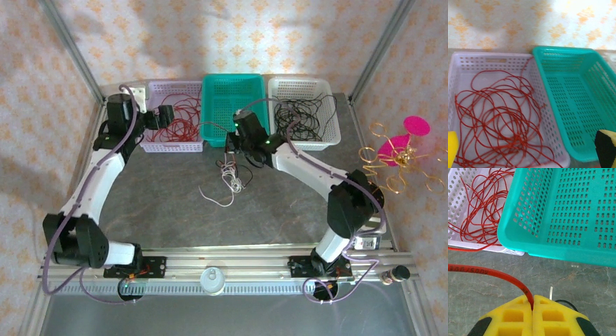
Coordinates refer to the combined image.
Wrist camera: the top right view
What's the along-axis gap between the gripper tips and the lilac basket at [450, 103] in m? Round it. 0.22 m
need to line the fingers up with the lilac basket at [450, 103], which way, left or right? Left
